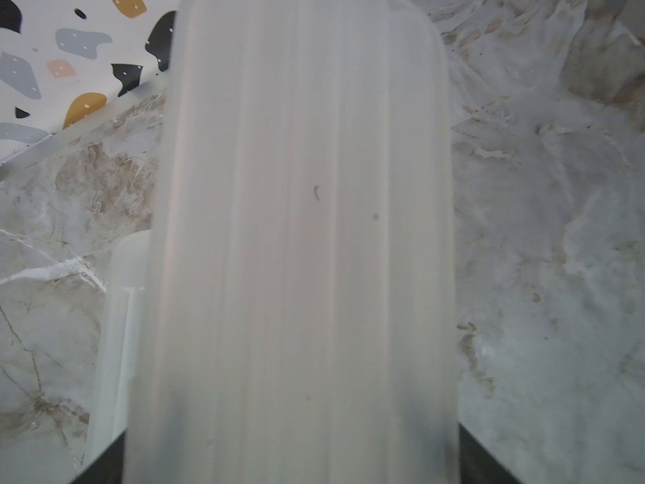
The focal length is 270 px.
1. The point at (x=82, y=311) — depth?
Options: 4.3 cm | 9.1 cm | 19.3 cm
19.3 cm
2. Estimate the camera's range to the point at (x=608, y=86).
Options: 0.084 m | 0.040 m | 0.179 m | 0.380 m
0.179 m
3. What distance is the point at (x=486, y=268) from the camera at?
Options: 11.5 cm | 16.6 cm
16.6 cm
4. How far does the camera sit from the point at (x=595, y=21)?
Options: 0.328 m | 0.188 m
0.188 m
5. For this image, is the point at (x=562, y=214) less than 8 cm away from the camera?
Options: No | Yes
No
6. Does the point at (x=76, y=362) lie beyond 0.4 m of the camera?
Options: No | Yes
No
